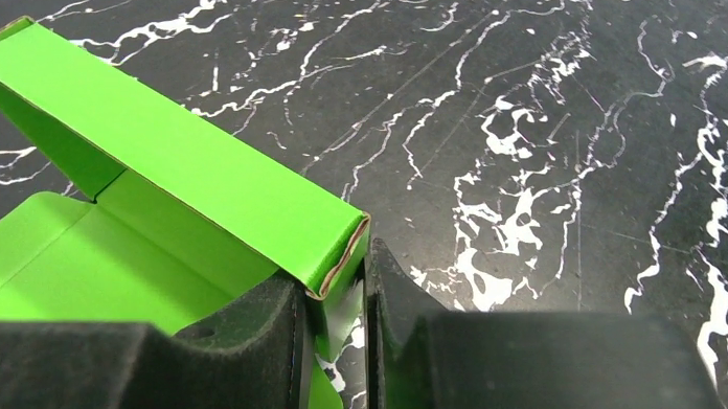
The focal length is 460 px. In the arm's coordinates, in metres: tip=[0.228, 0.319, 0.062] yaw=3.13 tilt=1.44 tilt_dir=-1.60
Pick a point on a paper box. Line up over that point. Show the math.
Paper box: pixel (114, 239)
Where the gripper would land: (331, 298)
Offset right in the image ~ -0.090 m
Offset up in the image ~ 0.020 m
Image right, in the arm's axes = (cos(yaw), sin(yaw)) = (cos(3.13), sin(3.13)) = (-1.000, 0.012)
Image up, in the arm's axes = (-sin(yaw), cos(yaw)) = (-0.012, -1.000)
Move = offset right * image right + offset up * image up = -0.090 * (-1.000, 0.012) + 0.020 * (-0.012, -1.000) = (0.090, -0.021) m
New position = tip + move = (0.228, 0.319) + (0.090, -0.021) = (0.318, 0.298) m
Distance to move = sqrt(0.090**2 + (-0.021)**2) = 0.092 m
Lined up before moving (within 0.02 m)? 0.092 >= 0.02, so no
